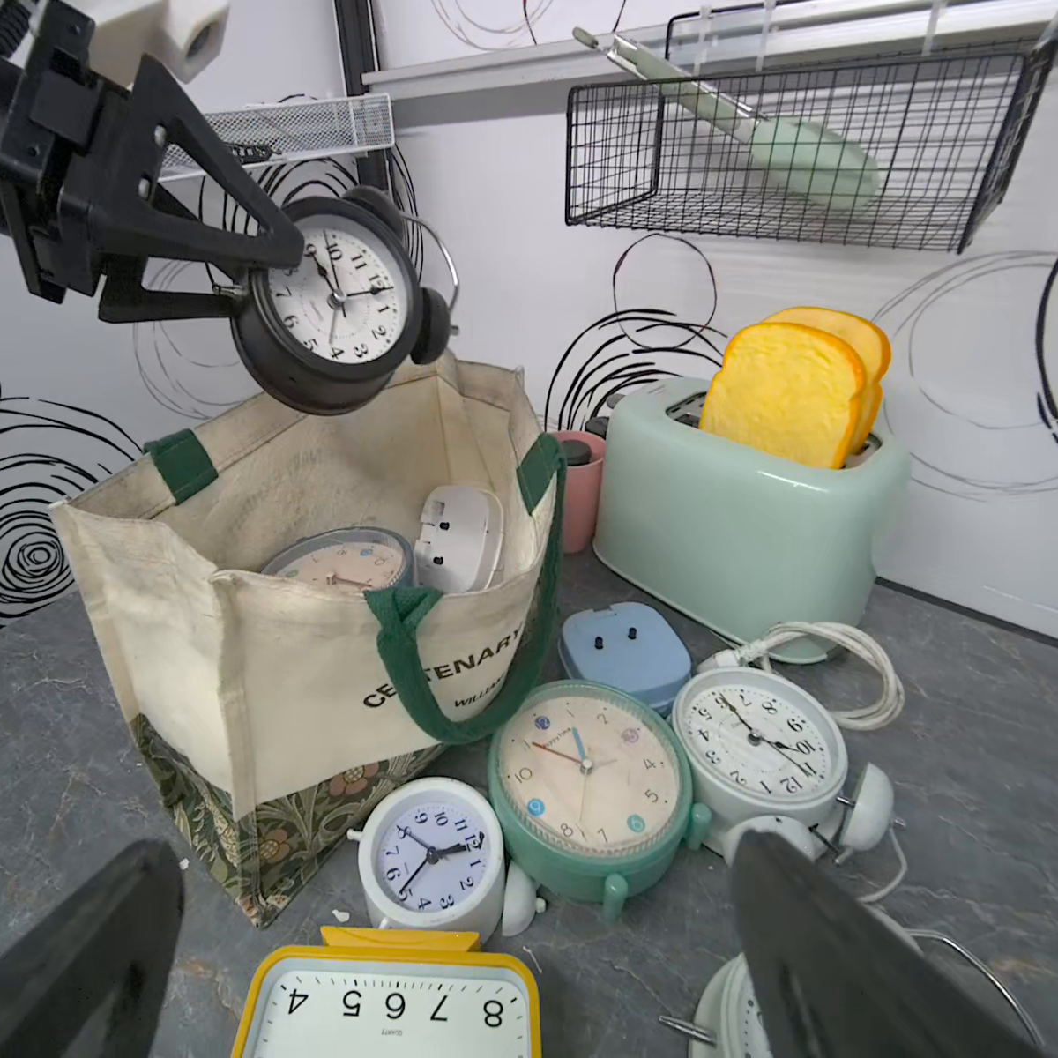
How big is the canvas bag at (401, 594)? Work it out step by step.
Physical size ≈ 29.1 cm
Edges: (128, 720), (559, 522)
Size in the image = √((559 − 128)² + (720 − 522)²) = 474 px
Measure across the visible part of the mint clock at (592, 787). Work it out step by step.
Physical size ≈ 12.8 cm
Edges: (512, 857), (667, 723)
Size in the image = √((667 − 512)² + (857 − 723)²) = 205 px
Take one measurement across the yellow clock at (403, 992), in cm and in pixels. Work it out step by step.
Physical size ≈ 14.4 cm
Edges: (249, 992), (537, 992)
Size in the image = 537 − 249 = 288 px
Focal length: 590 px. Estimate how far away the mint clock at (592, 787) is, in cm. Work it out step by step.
Depth = focal length × physical size / size in the image = 590 × 12.8 / 205 = 36.8 cm
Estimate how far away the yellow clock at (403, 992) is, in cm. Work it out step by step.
Depth = focal length × physical size / size in the image = 590 × 14.4 / 288 = 29.5 cm
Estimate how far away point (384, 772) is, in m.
0.368
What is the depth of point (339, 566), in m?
0.439
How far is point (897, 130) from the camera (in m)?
0.439
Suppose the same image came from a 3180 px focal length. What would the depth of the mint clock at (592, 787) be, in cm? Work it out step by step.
Depth = focal length × physical size / size in the image = 3180 × 12.8 / 205 = 198.6 cm
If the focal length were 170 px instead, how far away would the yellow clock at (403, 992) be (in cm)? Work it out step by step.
Depth = focal length × physical size / size in the image = 170 × 14.4 / 288 = 8.5 cm
